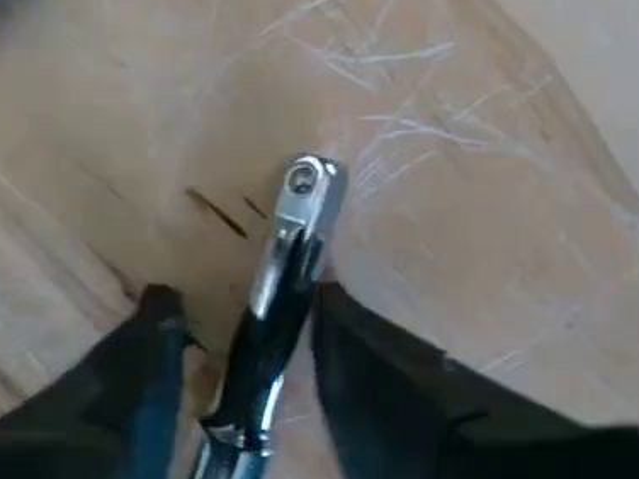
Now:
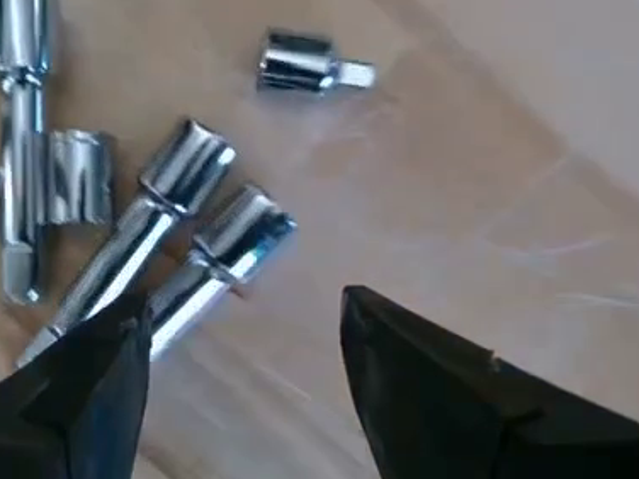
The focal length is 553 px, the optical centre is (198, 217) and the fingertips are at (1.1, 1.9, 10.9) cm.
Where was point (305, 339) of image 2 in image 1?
[39, 131]
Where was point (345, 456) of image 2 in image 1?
[84, 289]
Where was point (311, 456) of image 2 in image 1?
[40, 284]
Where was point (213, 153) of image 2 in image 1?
out of view
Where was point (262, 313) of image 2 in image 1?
out of view
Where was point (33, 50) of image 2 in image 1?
out of view
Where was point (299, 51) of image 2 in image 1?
out of view
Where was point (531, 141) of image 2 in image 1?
out of view
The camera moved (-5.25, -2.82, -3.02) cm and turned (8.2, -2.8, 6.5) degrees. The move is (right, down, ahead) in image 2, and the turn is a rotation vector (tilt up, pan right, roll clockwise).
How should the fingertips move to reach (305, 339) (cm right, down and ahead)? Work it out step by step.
In image 1: (39, 131)
Lens distortion: small
With the camera's turn undone = (39, 131) rotated by (-8.2, 2.8, -6.5) degrees = (65, 228)
Disparity in x = 65 − 305 = -240 px
Pixels from centre = 65 − 198 = -133 px
Depth = (focal length × move right − pixels from centre × move ahead) / disparity = (553 × (-5.25) − (-133) × (-3.02)) / (-240) = (-2903.25 − 401.66) / (-240) = -3304.91 / (-240) = 13.8 cm
Right of the camera = (x − centre x) × depth / focal length = (305 − 198) × 13.8 / 553 = 2.7 cm
Down from the camera = (y − centre y) × depth / focal length = (339 − 217) × 13.8 / 553 = 3.0 cm
From the fingertips = (right, down, depth) − fingertips = (2.7, 3.0, 13.8) − (1.1, 1.9, 10.9) = (1.6, 1.1, 2.9) cm
Would the fingertips close on that exact spot? no
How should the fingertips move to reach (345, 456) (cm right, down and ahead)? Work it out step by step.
In image 1: (84, 289)
Lens distortion: small
With the camera's turn undone = (84, 289) rotated by (-8.2, 2.8, -6.5) degrees = (122, 382)
Disparity in x = 122 − 345 = -223 px
Pixels from centre = 122 − 198 = -76 px
Depth = (focal length × move right − pixels from centre × move ahead) / disparity = (553 × (-5.25) − (-76) × (-3.02)) / (-223) = (-2903.25 − 229.52) / (-223) = -3132.77 / (-223) = 14.0 cm
Right of the camera = (x − centre x) × depth / focal length = (345 − 198) × 14.0 / 553 = 3.7 cm
Down from the camera = (y − centre y) × depth / focal length = (456 − 217) × 14.0 / 553 = 6.1 cm
From the fingertips = (right, down, depth) − fingertips = (3.7, 6.1, 14.0) − (1.1, 1.9, 10.9) = (2.6, 4.2, 3.1) cm
Would the fingertips close on that exact spot? no
